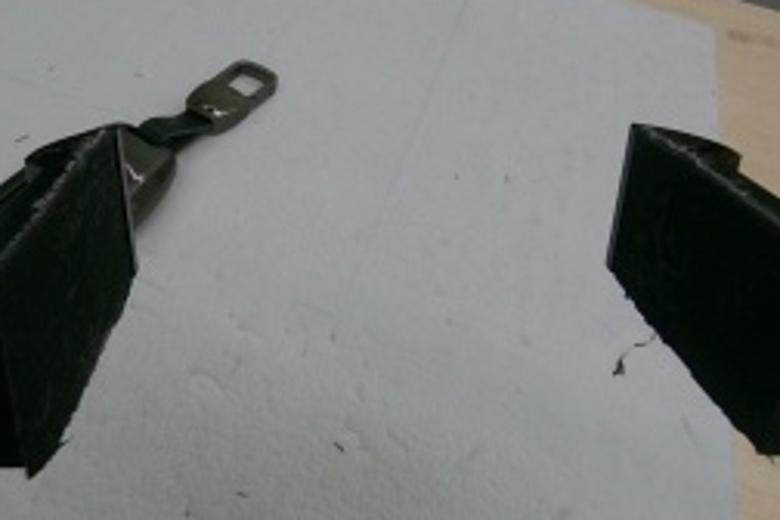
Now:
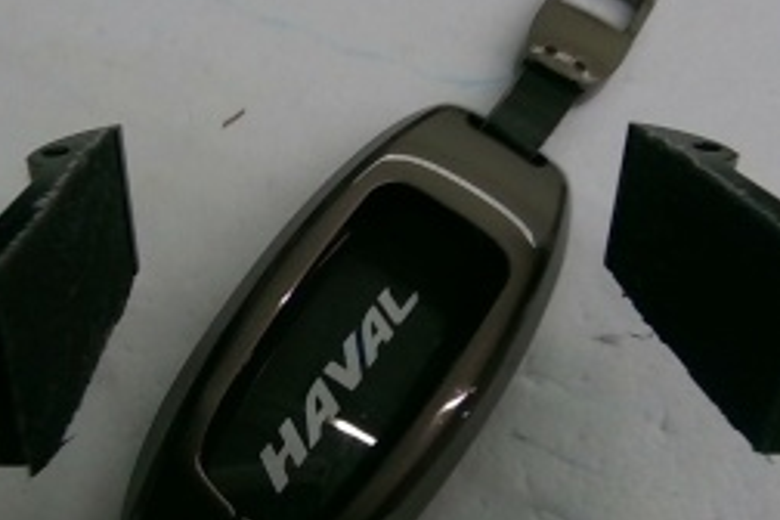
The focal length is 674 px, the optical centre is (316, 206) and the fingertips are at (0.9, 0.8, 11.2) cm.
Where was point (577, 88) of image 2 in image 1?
[208, 122]
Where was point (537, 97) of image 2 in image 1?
[180, 124]
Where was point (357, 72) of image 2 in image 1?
[98, 118]
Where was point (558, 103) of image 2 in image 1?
[192, 128]
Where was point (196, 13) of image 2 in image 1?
[15, 90]
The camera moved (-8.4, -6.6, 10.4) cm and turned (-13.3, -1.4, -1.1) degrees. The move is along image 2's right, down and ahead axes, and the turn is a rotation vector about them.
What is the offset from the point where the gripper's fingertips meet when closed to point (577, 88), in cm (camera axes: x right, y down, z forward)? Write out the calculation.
Match in image 1: (208, 122)
Lens distortion: small
Corrected for the turn = (208, 122) rotated by (13.3, 1.4, 1.1) degrees = (222, -46)
Parallax in x = 222 − 577 = -355 px
Pixels from centre = 222 − 316 = -94 px
Depth = (focal length × move right − pixels from centre × move ahead) / parallax = (674 × (-8.4) − (-94) × 10.4) / (-355) = (-5661.6 − (-977.6)) / (-355) = -4684 / (-355) = 13.2 cm
Right of the camera = (x − centre x) × depth / focal length = (577 − 316) × 13.2 / 674 = 5.1 cm
Down from the camera = (y − centre y) × depth / focal length = (88 − 206) × 13.2 / 674 = -2.3 cm
Offset = (right, down, depth) − fingertips = (5.1, -2.3, 13.2) − (0.9, 0.8, 11.2) = (4.2, -3.1, 2.0) cm
Would the fingertips close on that exact spot? no
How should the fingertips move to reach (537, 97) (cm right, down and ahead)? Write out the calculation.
Match in image 1: (180, 124)
Lens distortion: small
Corrected for the turn = (180, 124) rotated by (13.3, 1.4, 1.1) degrees = (193, -44)
Parallax in x = 193 − 537 = -344 px
Pixels from centre = 193 − 316 = -123 px
Depth = (focal length × move right − pixels from centre × move ahead) / parallax = (674 × (-8.4) − (-123) × 10.4) / (-344) = (-5661.6 − (-1279.2)) / (-344) = -4382.4 / (-344) = 12.7 cm
Right of the camera = (x − centre x) × depth / focal length = (537 − 316) × 12.7 / 674 = 4.2 cm
Down from the camera = (y − centre y) × depth / focal length = (97 − 206) × 12.7 / 674 = -2.1 cm
Offset = (right, down, depth) − fingertips = (4.2, -2.1, 12.7) − (0.9, 0.8, 11.2) = (3.3, -2.9, 1.5) cm
Would the fingertips close on that exact spot? no
